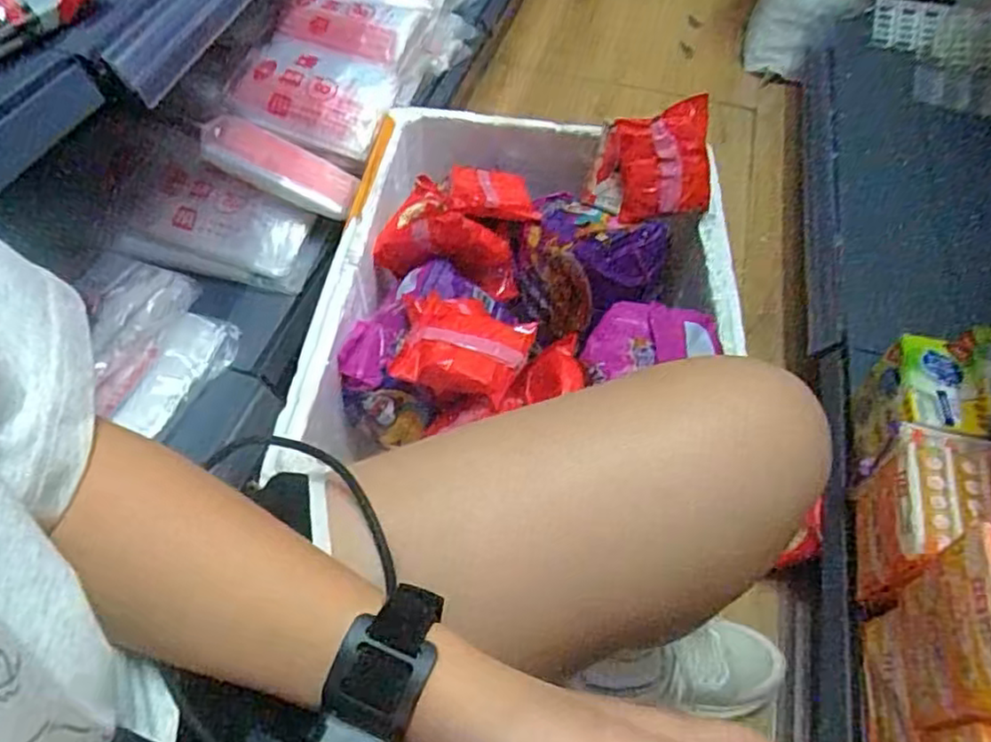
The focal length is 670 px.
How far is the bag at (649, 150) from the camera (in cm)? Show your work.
Opposite edges: (693, 95), (693, 212)
Real span ≈ 14.3 cm
Apparent span = 212 − 95 = 117 px
Distance from the camera = focal length × real span ÷ apparent span = 670 × 14.3 ÷ 117 = 81.9 cm
